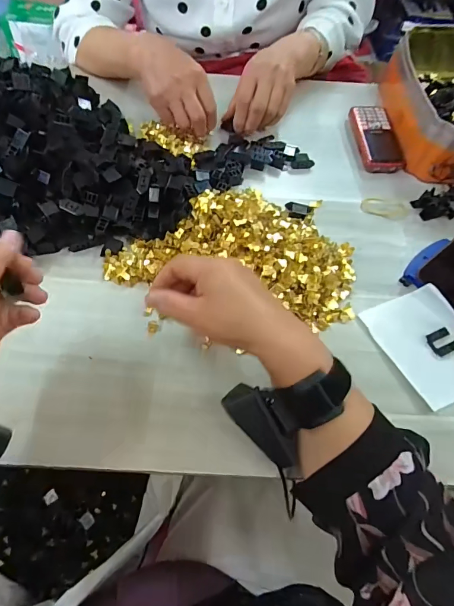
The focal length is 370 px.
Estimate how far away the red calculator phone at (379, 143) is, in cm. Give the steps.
Edges: (365, 106), (387, 173)
True span across the line of sight ≈ 10.2 cm
Apparent span = √((387 - 365)² + (173 - 106)²) = 71 px
Distance from the camera = focal length × true span / apparent span = 370 × 10.2 / 71 = 53.2 cm
